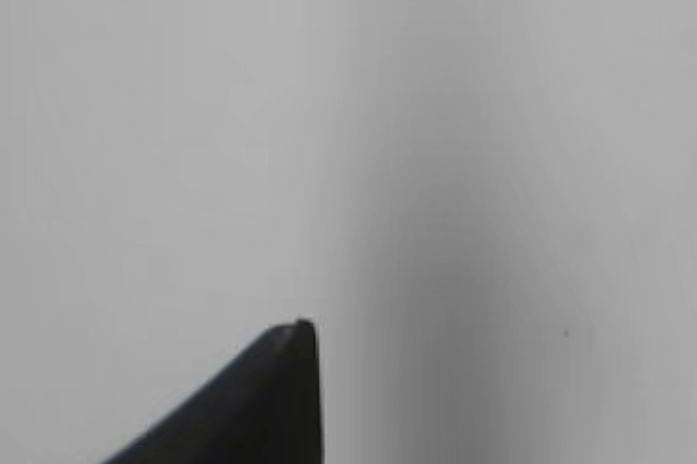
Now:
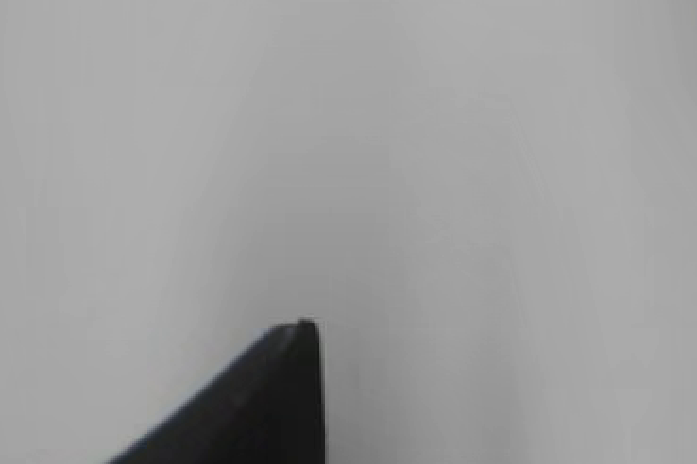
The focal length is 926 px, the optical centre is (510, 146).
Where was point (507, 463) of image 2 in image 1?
out of view
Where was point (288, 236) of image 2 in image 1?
out of view
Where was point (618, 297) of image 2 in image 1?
out of view
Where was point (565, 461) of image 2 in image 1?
out of view
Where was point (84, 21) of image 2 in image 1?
hidden
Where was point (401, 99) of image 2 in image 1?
out of view
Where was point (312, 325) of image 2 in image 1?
on the gripper
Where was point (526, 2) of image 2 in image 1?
out of view
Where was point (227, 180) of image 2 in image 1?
out of view
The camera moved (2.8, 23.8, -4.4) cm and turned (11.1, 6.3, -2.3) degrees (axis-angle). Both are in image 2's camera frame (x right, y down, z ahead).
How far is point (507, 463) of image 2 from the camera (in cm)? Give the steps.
In image 1: out of view, so can't triangulate
Estimated depth: about 33.0 cm
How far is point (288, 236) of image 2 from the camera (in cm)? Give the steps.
In image 1: out of view, so can't triangulate
Estimated depth: about 36.6 cm
